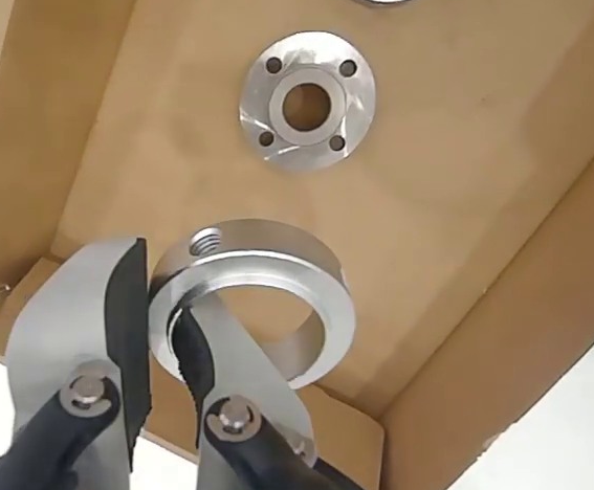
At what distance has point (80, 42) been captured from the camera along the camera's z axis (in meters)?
0.199

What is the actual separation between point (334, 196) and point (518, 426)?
15.8 cm

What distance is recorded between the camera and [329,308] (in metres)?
0.118

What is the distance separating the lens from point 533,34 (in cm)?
22.5

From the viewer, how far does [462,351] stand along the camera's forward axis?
25.5 centimetres

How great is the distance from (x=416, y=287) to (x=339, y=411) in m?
0.071

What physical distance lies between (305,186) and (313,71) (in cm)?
5.4

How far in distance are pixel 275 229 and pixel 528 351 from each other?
0.150 metres

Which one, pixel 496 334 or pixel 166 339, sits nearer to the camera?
pixel 166 339

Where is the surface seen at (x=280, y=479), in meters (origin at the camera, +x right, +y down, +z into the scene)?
(-0.002, 0.036, 0.076)

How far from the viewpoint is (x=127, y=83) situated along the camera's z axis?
0.752 ft

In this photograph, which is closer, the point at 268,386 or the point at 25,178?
the point at 268,386

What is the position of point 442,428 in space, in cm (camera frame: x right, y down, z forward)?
(6.5, 8.3, 24.1)

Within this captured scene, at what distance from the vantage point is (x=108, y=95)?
231 millimetres

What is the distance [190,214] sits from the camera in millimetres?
247

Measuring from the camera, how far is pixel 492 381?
229 millimetres

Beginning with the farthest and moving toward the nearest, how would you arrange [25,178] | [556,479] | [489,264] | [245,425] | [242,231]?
[556,479] > [489,264] > [25,178] > [242,231] > [245,425]

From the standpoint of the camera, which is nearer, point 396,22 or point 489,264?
point 396,22

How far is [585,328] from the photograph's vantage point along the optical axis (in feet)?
0.665

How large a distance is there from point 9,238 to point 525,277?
0.763ft

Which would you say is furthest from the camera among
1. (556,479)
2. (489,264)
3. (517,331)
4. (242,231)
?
(556,479)

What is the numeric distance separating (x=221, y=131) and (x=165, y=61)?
40mm

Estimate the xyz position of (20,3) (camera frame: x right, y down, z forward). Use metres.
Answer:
(-0.094, -0.086, 0.162)
